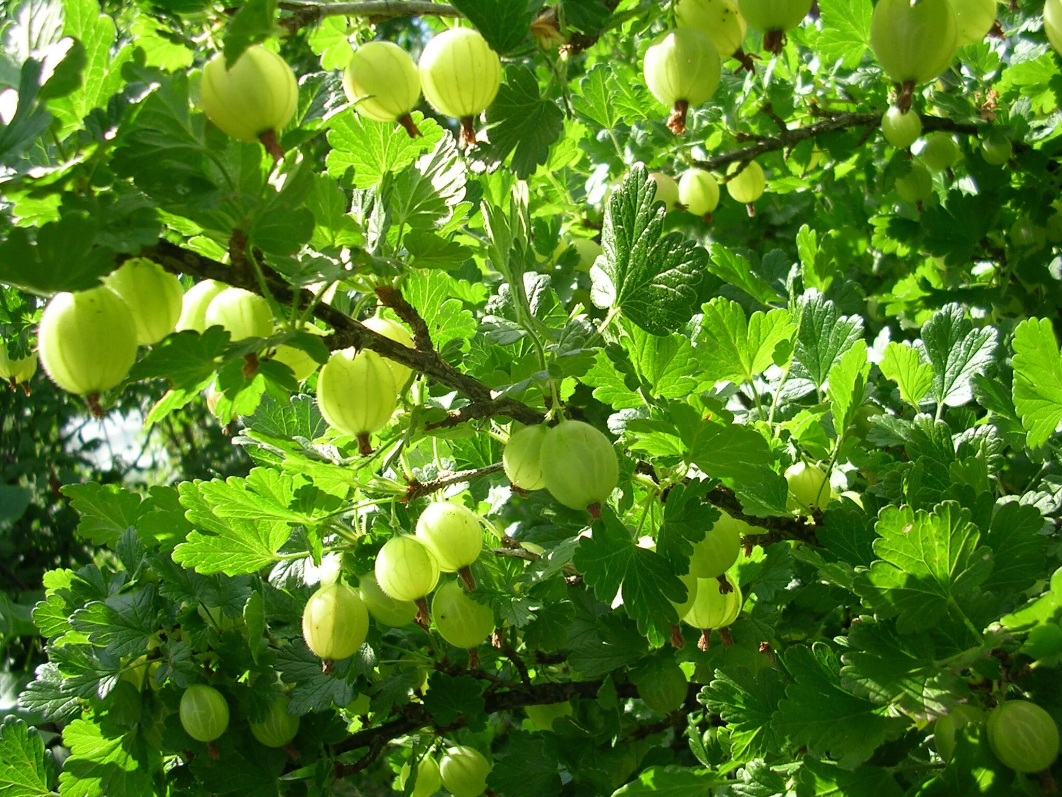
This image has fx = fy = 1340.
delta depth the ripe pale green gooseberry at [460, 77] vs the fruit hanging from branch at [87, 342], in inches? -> About 2.0 in.
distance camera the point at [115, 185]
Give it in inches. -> About 10.1 in.
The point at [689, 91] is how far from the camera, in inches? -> About 13.0 in.
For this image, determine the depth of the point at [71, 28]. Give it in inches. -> About 10.6 in.
